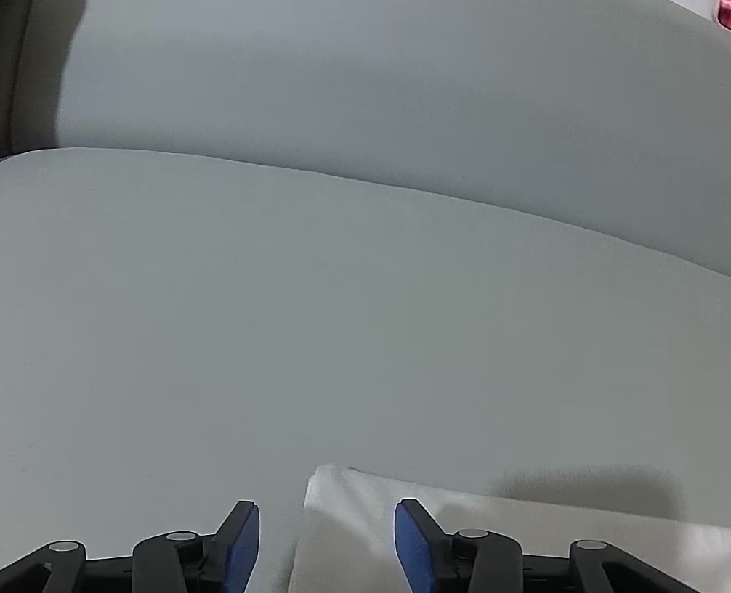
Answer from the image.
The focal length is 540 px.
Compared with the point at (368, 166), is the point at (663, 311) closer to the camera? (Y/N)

Y.

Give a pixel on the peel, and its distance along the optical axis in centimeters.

I'd need a view that shows the peel, and this one doesn't.

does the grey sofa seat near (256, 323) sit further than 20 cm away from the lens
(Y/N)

Y.

